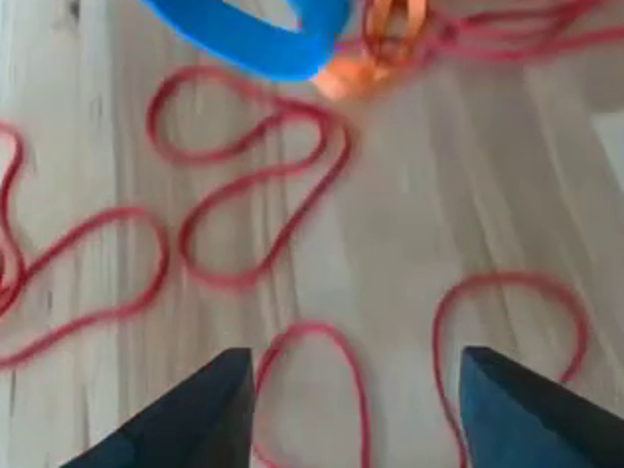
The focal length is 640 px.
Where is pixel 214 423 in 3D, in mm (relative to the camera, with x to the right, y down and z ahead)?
(-12, 22, 75)

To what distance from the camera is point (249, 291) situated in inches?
8.03

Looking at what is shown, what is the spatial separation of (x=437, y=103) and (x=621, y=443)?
168 millimetres

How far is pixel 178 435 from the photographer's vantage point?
71 mm

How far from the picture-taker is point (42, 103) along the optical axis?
0.832ft

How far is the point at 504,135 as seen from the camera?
21.3 cm

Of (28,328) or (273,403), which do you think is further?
(28,328)

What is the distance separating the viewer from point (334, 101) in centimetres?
23.1

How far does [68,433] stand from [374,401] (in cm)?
9.4

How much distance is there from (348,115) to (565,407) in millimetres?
161

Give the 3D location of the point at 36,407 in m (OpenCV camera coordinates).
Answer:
(-0.087, 0.055, 0.198)

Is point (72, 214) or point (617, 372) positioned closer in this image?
point (617, 372)

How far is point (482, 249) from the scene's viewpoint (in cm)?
19.7

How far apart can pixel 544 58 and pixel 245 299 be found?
131mm

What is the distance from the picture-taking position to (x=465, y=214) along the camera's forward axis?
0.667ft

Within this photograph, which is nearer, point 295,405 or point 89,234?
point 295,405

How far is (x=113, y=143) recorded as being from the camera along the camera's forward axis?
0.786 ft

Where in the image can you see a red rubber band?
(332, 409)
